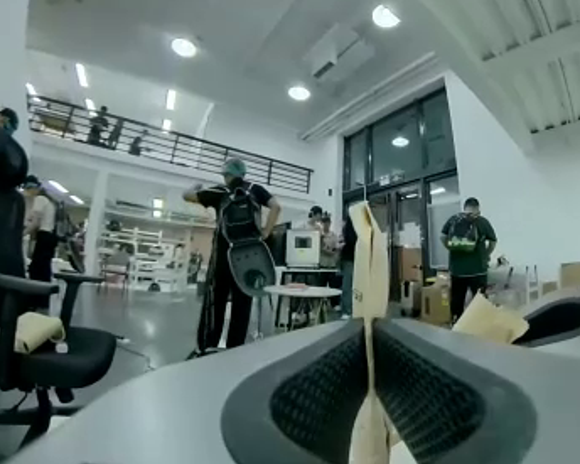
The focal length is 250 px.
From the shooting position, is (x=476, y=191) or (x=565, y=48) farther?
(x=476, y=191)

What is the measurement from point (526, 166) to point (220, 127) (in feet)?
22.79

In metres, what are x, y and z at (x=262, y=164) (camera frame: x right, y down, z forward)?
(-0.790, -1.800, 6.843)

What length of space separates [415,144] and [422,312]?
133.70 inches

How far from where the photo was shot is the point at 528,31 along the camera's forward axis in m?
1.00

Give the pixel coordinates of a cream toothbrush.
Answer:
[366,270]

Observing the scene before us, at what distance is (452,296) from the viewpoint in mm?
2661

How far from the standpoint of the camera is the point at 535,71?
134.1 cm

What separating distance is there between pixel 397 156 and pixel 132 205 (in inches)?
251.29

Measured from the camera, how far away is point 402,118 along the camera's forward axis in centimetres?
495.3

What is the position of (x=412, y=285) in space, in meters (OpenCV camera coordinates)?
(1.788, 0.864, 3.509)

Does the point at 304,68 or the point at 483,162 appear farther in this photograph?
the point at 304,68

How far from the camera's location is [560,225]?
2.08m

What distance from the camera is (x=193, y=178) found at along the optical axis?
5776 mm

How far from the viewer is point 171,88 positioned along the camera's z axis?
19.037 feet

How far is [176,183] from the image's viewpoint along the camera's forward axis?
5678 mm

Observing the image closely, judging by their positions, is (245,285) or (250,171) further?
(250,171)

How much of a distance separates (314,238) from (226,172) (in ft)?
4.35
